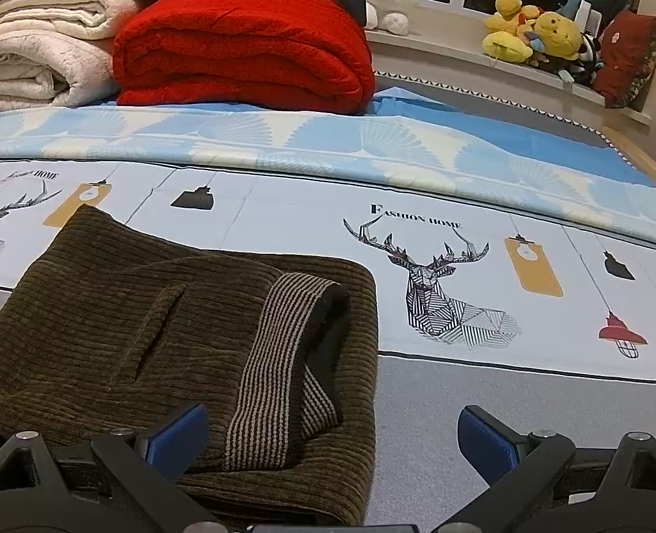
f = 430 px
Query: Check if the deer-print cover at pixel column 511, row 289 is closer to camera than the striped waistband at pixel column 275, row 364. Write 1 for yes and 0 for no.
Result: 0
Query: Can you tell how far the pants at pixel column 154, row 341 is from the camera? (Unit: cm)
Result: Looks like 28.9 centimetres.
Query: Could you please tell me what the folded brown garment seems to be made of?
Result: It seems to be made of a ribbed fabric like corduroy.
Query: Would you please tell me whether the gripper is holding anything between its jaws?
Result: No, there is nothing held between its jaws.
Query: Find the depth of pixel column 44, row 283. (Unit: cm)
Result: 30.6 centimetres.
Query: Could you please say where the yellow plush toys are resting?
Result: On the ledge at the back
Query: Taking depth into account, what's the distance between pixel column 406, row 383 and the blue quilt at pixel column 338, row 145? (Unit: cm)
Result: Close to 50.3 centimetres.
